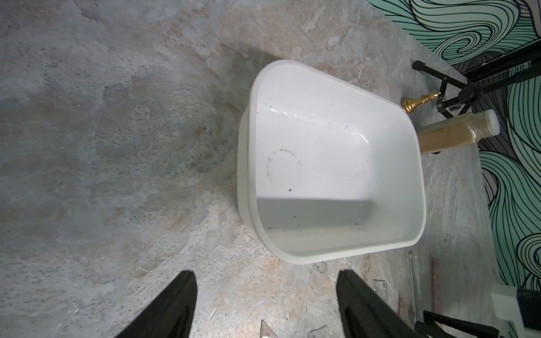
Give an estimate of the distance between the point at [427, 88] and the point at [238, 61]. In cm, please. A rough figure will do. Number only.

47

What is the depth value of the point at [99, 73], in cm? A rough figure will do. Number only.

16

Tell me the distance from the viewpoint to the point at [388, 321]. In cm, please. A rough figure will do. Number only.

6

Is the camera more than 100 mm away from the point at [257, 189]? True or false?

true

